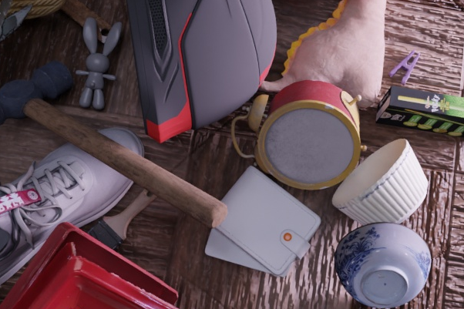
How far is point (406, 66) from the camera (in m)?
0.919
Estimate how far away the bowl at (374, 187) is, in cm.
83.6
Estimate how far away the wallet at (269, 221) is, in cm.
84.1
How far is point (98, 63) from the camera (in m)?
0.855
